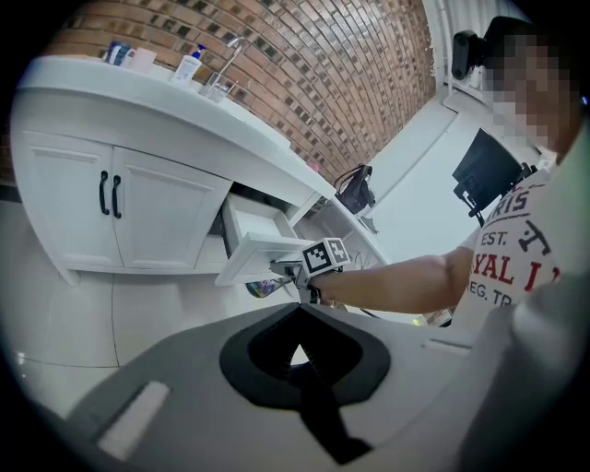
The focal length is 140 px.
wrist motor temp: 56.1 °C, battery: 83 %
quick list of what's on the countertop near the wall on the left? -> A pump bottle, a faucet, and a couple of cup-like containers.
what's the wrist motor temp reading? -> 56.1 °C
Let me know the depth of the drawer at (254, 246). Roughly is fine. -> 302 millimetres
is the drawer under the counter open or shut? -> open
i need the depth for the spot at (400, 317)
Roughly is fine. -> 1025 millimetres
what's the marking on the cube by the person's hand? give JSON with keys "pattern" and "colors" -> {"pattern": "square fiducial marker", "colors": ["black", "white"]}
